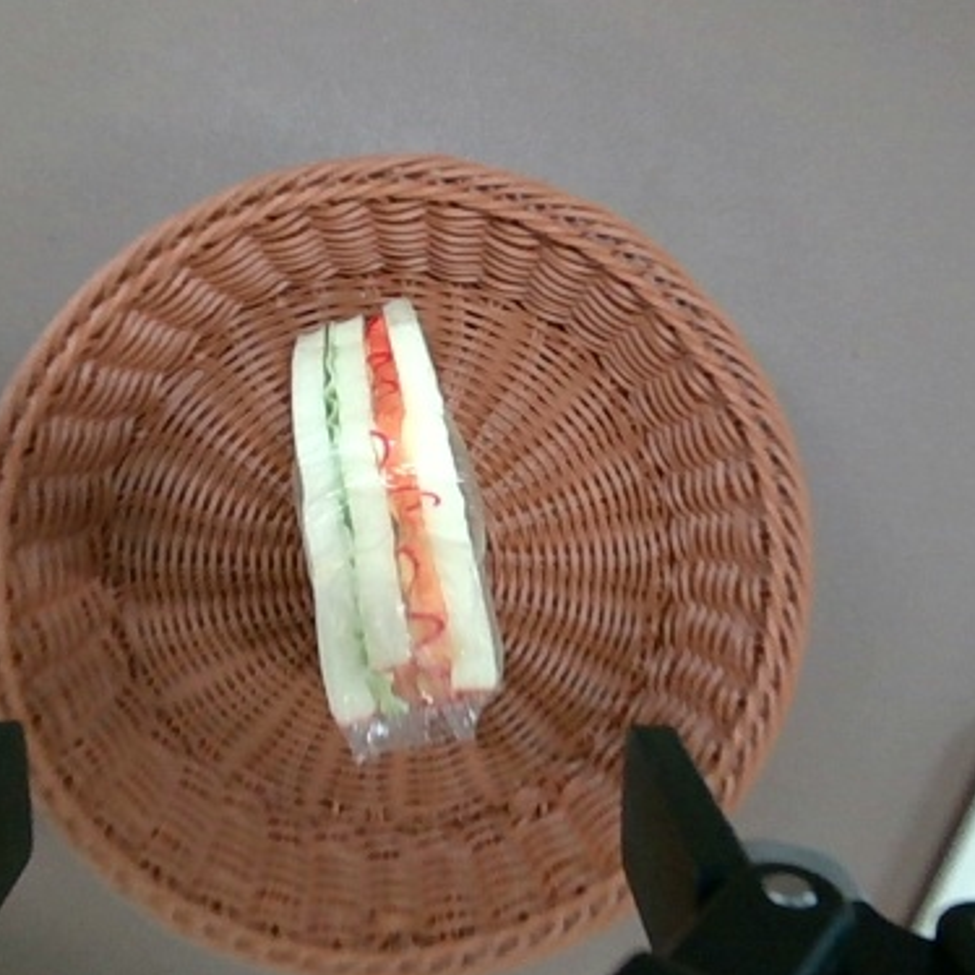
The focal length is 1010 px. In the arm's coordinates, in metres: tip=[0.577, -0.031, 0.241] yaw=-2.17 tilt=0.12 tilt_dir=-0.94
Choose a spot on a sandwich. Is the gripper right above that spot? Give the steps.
Sandwich: at (389, 538)
Spot straight below the gripper: (346, 577)
Error right in the image ~ 0.013 m
Error up in the image ~ 0.011 m
Image right, in the arm's axes = (cos(yaw), sin(yaw)) = (cos(-2.17), sin(-2.17)) = (-0.564, -0.826)
Image up, in the arm's axes = (-sin(yaw), cos(yaw)) = (0.826, -0.564)
Move = error right * image right + error up * image up = 0.013 * (-0.564, -0.826) + 0.011 * (0.826, -0.564) = (0.002, -0.017) m
Goal = tip + move = (0.577, -0.031) + (0.002, -0.017) = (0.579, -0.048) m
Length of the move = sqrt(0.002**2 + (-0.017)**2) = 0.017 m
Lined up (within 0.02 m)? 0.017 < 0.02, so yes
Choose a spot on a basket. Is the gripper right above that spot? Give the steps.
Basket: at (144, 640)
Spot straight below the gripper: (346, 577)
Error right in the image ~ -0.080 m
Error up in the image ~ -0.044 m
Image right, in the arm's axes = (cos(yaw), sin(yaw)) = (cos(-2.17), sin(-2.17)) = (-0.564, -0.826)
Image up, in the arm's axes = (-sin(yaw), cos(yaw)) = (0.826, -0.564)
Move = error right * image right + error up * image up = -0.080 * (-0.564, -0.826) + (-0.044) * (0.826, -0.564) = (0.009, 0.091) m
Goal = tip + move = (0.577, -0.031) + (0.009, 0.091) = (0.586, 0.060) m
Length of the move = sqrt(0.009**2 + 0.091**2) = 0.091 m
Lined up (within 0.02 m)? 0.091 >= 0.02, so no
